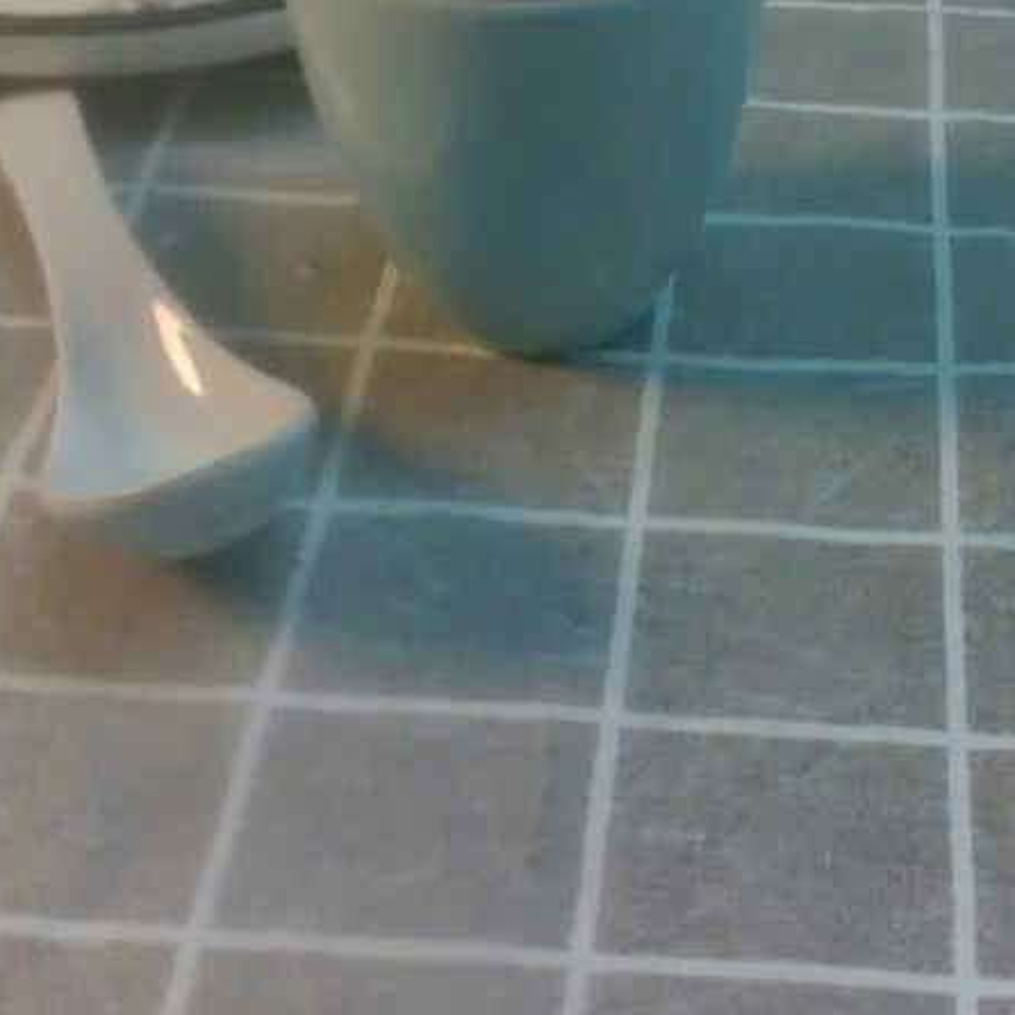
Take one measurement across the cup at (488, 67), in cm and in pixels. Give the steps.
Physical size ≈ 6.7 cm
Edge pixels: (310, 85), (759, 41)
Size in the image = √((759 − 310)² + (85 − 41)²) = 451 px
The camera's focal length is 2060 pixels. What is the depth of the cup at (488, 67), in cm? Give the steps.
Distance from the camera = focal length × physical size ÷ size in the image = 2060 × 6.7 ÷ 451 = 30.6 cm
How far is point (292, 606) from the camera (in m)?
0.302
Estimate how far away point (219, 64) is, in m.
0.405
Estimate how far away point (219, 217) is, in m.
0.368
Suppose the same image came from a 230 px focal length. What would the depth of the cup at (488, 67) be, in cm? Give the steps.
Distance from the camera = focal length × physical size ÷ size in the image = 230 × 6.7 ÷ 451 = 3.4 cm
